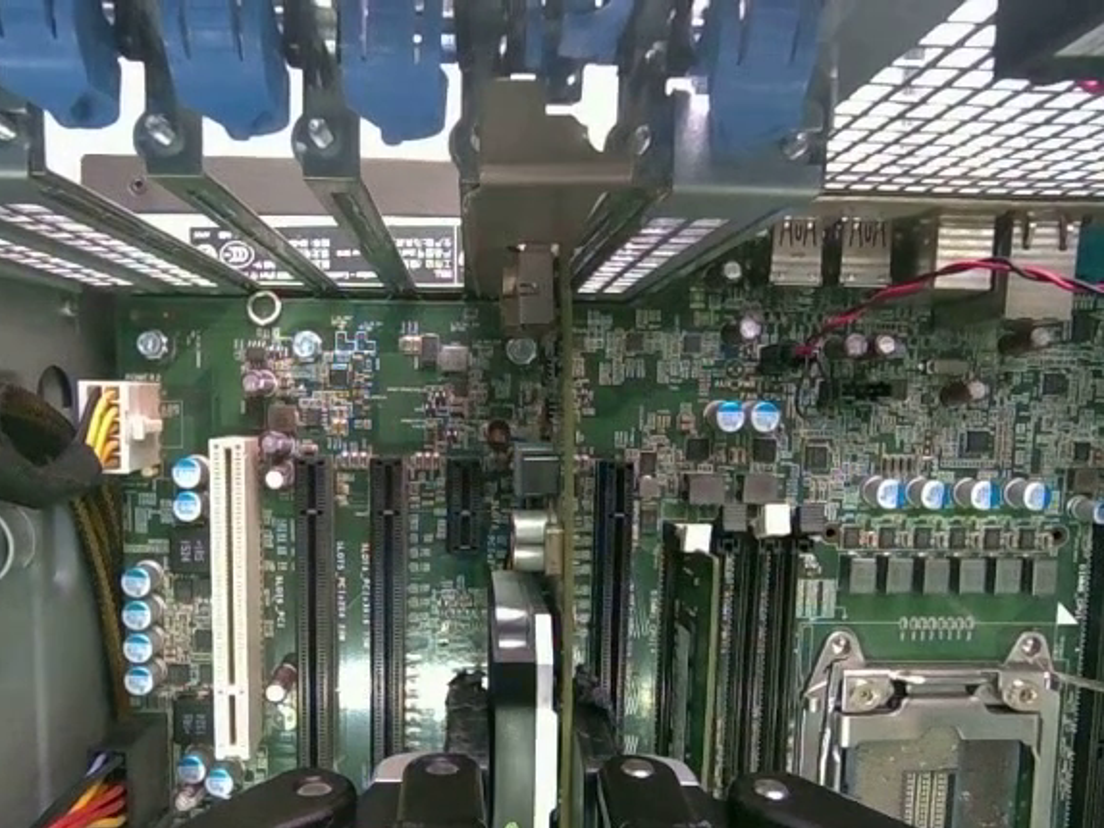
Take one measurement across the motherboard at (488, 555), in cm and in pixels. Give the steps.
Actual span ≈ 27.4 cm
Edges: (126, 533), (1089, 594)
Span in the image = √((1089 - 126)² + (594 - 533)²) = 965 px
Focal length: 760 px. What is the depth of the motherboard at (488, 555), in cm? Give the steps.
Depth = focal length × actual span / span in the image = 760 × 27.4 / 965 = 21.6 cm
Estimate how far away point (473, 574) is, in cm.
21.2
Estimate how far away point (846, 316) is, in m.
0.179
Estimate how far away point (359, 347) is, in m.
0.206
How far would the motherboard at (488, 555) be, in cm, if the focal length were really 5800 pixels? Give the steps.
Depth = focal length × actual span / span in the image = 5800 × 27.4 / 965 = 164.7 cm
